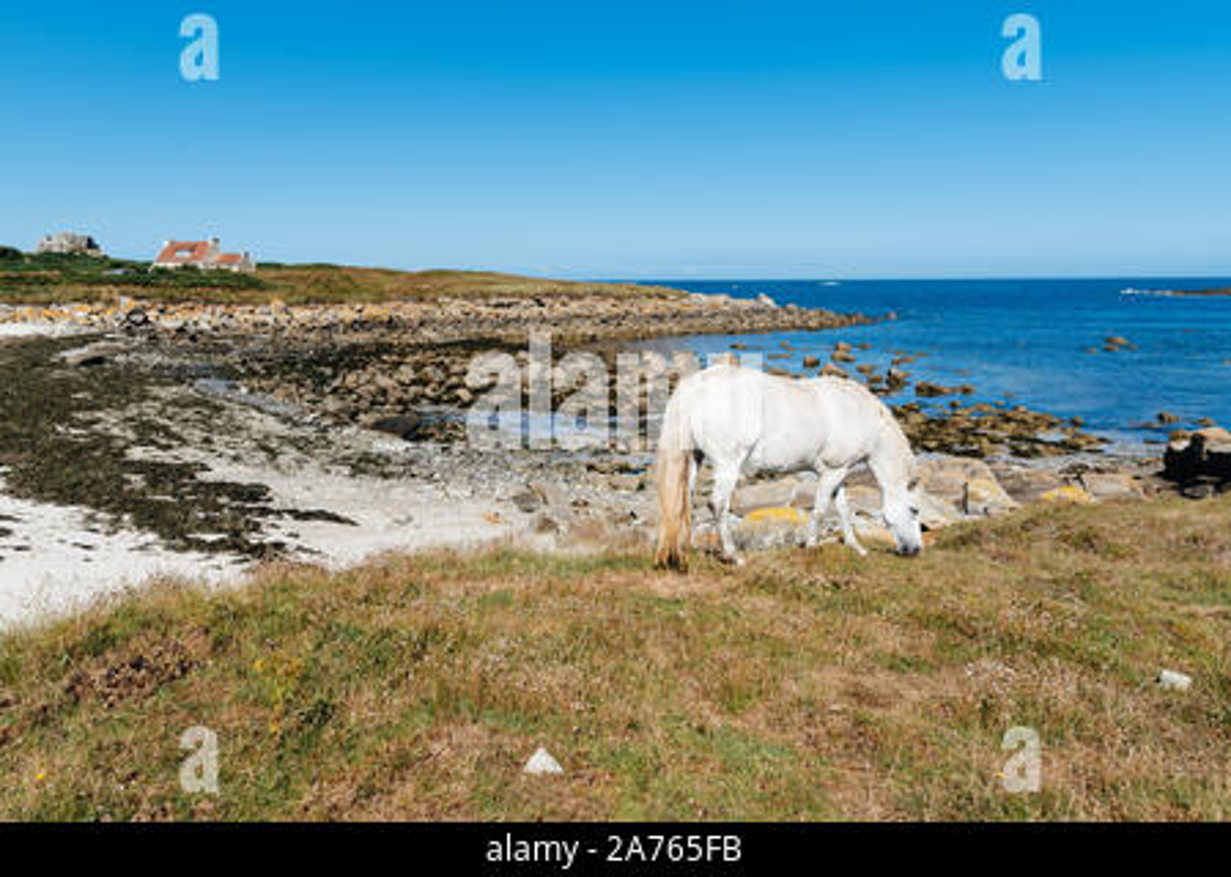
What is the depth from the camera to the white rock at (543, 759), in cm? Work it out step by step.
Opposite edges: (522, 769), (563, 769)
True size across the line of sight: about 32.6 cm
Size in the image = 563 - 522 = 41 px
Focal length: about 670 px
Distance = focal length * true size / size in the image = 670 * 32.6 / 41 = 532.7 cm
